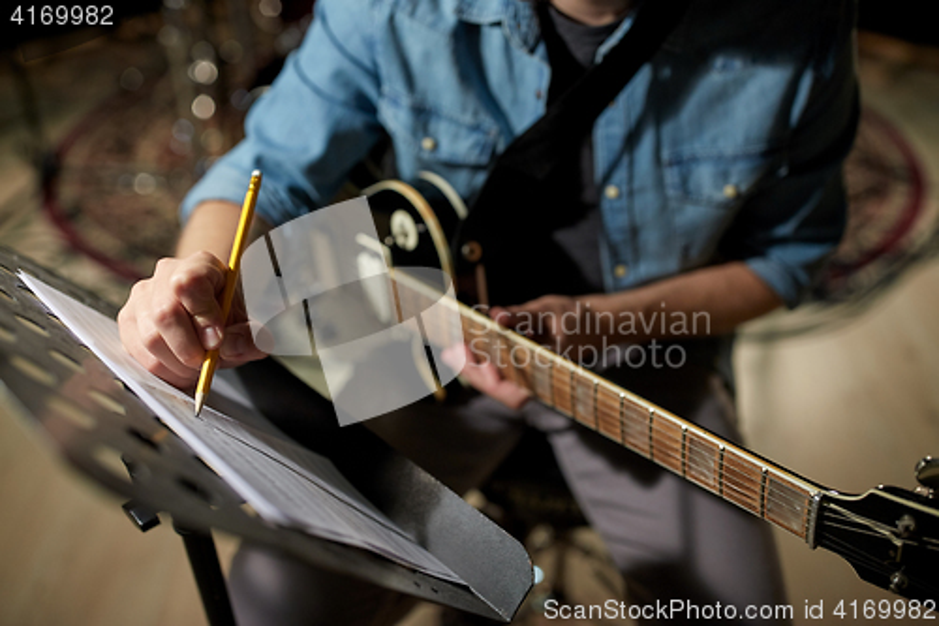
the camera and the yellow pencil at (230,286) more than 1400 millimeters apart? nope
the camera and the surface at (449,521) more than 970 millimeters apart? nope
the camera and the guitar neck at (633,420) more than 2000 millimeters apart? nope
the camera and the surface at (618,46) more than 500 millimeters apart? yep
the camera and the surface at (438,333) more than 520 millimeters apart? yep
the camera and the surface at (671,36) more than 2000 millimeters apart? nope
